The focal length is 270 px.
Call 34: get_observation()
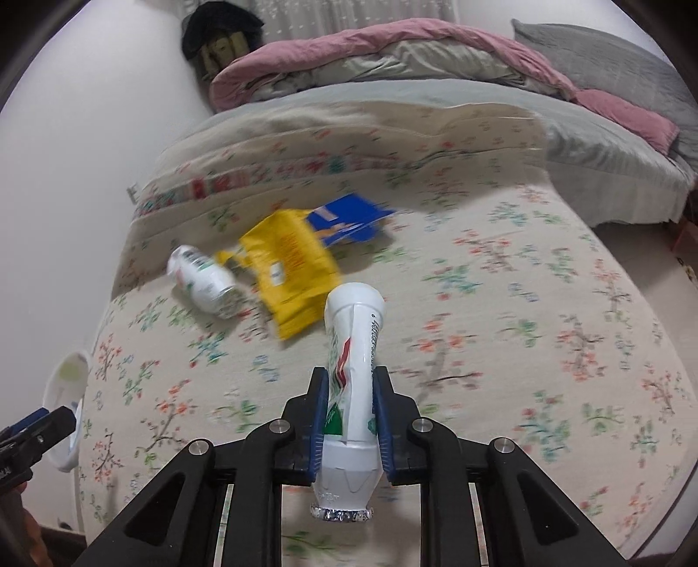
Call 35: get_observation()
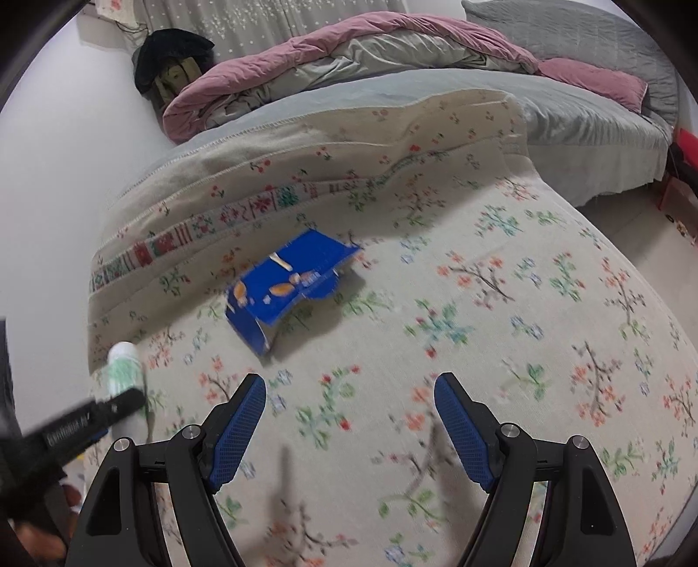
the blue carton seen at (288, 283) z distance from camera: 19.4 centimetres.
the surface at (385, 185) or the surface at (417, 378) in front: The surface at (417, 378).
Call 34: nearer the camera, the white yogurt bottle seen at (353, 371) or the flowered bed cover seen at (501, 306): The white yogurt bottle.
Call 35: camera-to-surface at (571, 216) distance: 19.8 centimetres.
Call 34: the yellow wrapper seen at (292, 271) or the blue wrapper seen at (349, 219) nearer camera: The yellow wrapper.
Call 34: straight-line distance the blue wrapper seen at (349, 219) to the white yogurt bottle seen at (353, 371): 16.6 centimetres.
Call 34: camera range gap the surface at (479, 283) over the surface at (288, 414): 10.8 centimetres.
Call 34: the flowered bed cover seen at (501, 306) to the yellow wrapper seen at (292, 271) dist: 16.0 centimetres.
